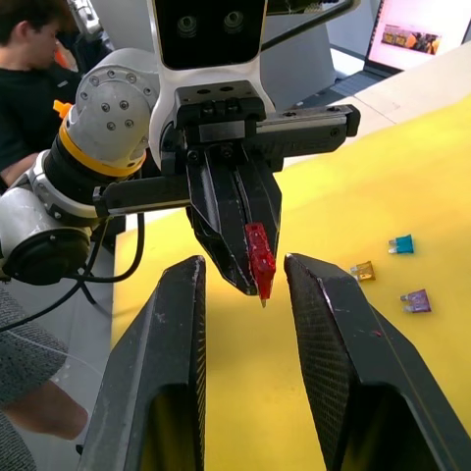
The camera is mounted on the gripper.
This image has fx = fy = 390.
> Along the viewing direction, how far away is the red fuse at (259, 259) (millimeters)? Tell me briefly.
The estimated depth of the red fuse at (259, 259) from the camera is 107 millimeters.
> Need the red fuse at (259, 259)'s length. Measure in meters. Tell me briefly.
The actual length of the red fuse at (259, 259) is close to 0.024 meters.
